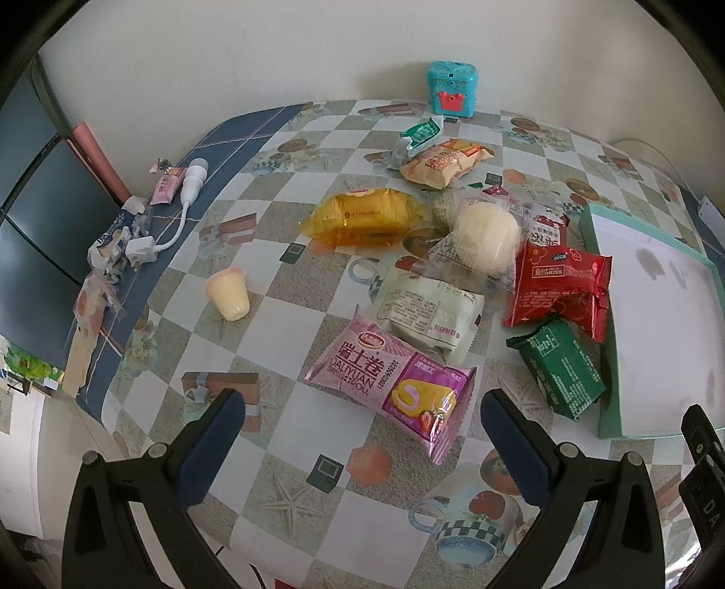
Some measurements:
Query: Is it the case that point x=277, y=164 is closer to the camera than the pink snack pack located at x=391, y=379?
Result: No
Query: Let me know whether the worktop located at x=281, y=399 is farther from the camera than 30 cm.
Result: No
Query: How far is the worktop located at x=281, y=399 away from the pink snack pack located at x=391, y=379? Tell me briefly.
Result: Looks like 9.4 cm.
Query: depth from camera for point x=136, y=226
Tell me briefly.
Result: Maybe 31.3 cm.
Query: the depth at point x=227, y=111? Tell me briefly.
Result: Roughly 52.4 cm.
